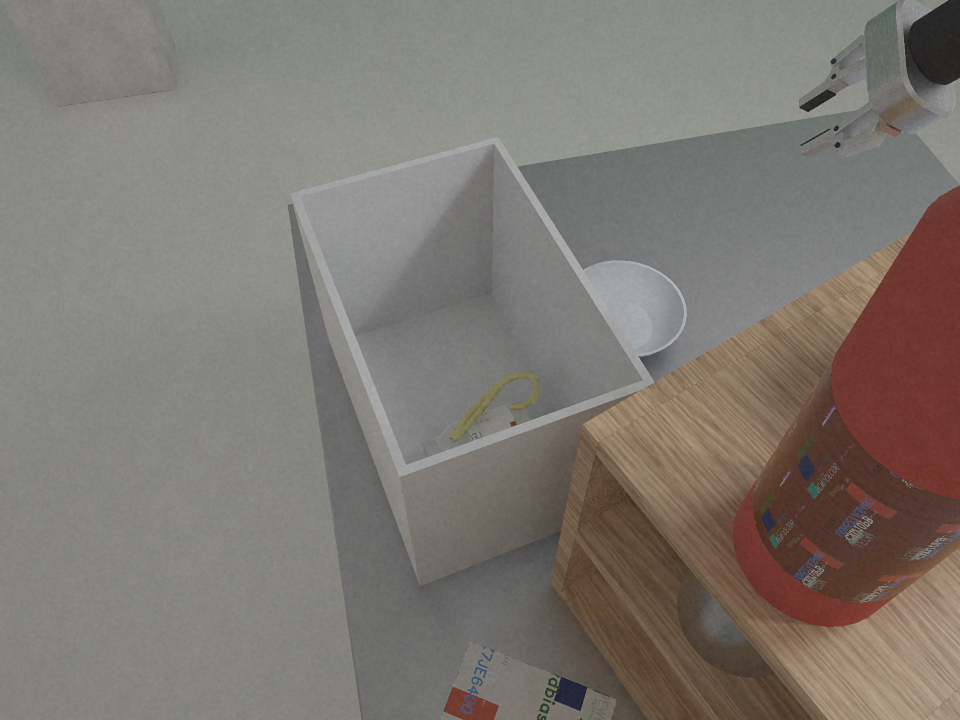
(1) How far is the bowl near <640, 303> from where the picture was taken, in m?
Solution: 0.905 m.
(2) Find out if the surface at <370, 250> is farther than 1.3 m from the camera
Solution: Nope.
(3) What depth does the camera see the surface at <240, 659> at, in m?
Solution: 1.308 m.
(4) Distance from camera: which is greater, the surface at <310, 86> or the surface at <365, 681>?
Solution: The surface at <310, 86>.
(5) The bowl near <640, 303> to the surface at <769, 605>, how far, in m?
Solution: 0.518 m.
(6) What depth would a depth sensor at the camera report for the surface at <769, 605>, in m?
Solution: 0.427 m.
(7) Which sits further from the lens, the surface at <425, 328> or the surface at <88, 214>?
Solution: The surface at <88, 214>.
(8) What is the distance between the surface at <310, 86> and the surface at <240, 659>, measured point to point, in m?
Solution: 1.518 m.
